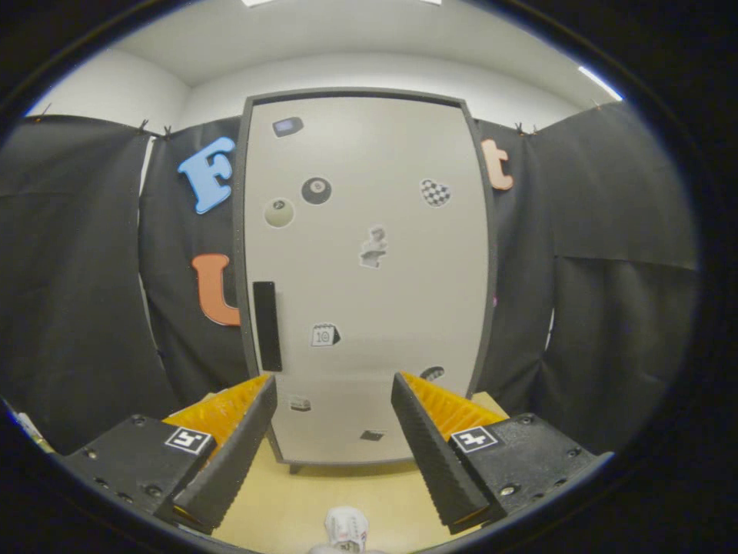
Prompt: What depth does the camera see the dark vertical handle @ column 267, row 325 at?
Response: 0.319 metres

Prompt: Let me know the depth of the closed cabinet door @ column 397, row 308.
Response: 0.349 metres

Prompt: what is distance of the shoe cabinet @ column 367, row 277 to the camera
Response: 0.338 metres

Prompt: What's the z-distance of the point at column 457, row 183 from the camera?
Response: 0.340 metres

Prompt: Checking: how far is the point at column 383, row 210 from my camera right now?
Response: 0.331 metres

